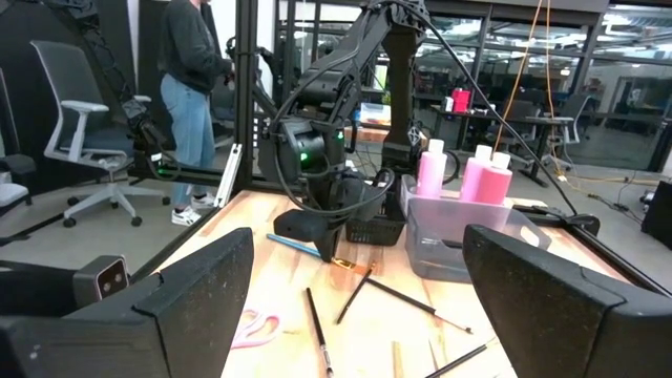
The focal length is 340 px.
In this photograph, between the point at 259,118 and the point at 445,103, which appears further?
the point at 445,103

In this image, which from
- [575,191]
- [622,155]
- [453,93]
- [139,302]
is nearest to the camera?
[139,302]

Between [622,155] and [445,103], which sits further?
[622,155]

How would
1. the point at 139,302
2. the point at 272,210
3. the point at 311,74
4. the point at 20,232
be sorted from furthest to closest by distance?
the point at 20,232 > the point at 272,210 > the point at 311,74 > the point at 139,302

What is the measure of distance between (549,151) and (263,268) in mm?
4122

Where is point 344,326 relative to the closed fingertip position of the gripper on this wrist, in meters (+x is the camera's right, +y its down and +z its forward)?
(0.001, 0.142, 0.292)

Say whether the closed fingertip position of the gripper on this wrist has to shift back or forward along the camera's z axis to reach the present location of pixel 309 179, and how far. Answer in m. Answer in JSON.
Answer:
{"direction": "forward", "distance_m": 0.310}

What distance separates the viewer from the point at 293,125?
406mm

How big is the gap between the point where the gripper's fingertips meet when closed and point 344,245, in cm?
48.7

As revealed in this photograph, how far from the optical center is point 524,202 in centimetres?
85.1

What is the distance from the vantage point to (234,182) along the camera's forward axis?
2.541 feet

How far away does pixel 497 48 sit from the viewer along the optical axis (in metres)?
3.972

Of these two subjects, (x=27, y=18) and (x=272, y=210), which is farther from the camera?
(x=27, y=18)

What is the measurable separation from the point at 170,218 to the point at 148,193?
1.540ft

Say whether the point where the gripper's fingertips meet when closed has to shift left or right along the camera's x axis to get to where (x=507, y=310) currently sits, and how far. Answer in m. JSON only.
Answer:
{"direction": "right", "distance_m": 0.037}

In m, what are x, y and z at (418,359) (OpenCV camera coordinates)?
(0.089, 0.183, 0.364)

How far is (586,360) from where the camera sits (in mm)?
67

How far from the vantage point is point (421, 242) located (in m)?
0.502

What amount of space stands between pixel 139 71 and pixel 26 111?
4.344 ft

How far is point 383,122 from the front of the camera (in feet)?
6.102

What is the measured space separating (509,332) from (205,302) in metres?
0.080

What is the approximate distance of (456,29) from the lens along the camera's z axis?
3.991 m

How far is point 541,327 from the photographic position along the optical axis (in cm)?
7.9

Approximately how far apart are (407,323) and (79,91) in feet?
8.633

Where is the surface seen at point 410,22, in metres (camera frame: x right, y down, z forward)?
(0.120, -0.270, 0.549)

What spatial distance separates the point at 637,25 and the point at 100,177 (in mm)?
5784

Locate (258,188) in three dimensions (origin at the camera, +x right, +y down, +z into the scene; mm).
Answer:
(-179, -2, 800)
